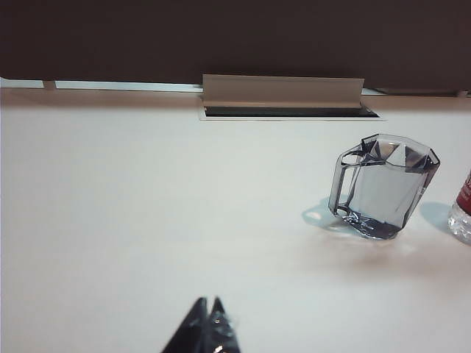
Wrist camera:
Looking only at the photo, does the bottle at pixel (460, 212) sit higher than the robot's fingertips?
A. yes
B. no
A. yes
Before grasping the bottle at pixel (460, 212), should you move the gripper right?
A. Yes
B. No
A. Yes
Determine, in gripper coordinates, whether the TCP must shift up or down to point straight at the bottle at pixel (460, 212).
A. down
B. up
A. down
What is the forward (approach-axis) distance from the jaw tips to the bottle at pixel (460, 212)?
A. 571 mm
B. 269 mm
B. 269 mm
